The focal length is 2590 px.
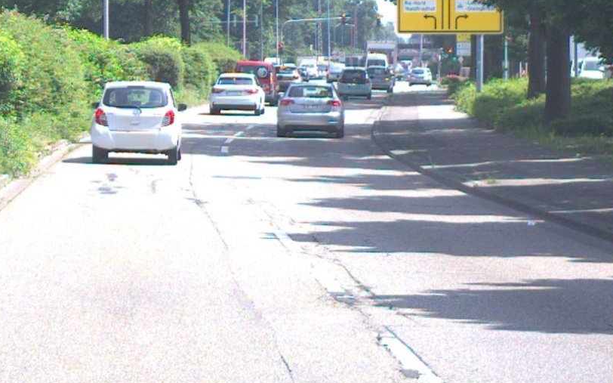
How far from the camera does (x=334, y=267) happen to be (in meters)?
23.3

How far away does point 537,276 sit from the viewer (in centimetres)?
2302

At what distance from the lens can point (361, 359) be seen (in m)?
15.2

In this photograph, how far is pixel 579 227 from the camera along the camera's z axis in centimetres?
3094

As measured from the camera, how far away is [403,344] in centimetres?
1614

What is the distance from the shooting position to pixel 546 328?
1775cm

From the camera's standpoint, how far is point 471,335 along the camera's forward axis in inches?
668

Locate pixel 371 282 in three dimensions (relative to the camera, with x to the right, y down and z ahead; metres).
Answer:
(0.53, 0.75, 21.41)

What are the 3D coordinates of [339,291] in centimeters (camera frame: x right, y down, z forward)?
(26, 78, 2036)

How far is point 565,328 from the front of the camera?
17.8 metres

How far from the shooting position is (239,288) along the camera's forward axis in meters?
20.3
